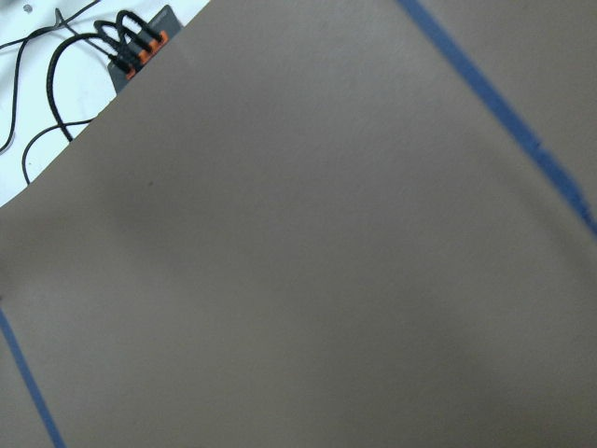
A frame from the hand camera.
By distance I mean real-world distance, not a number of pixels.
The distance from pixel (321, 274) to pixel (357, 178) is 7 centimeters.
The distance from pixel (17, 344) to pixel (153, 161) is 20 centimeters.
The distance from pixel (72, 77) to pixel (163, 380) is 38 centimeters.
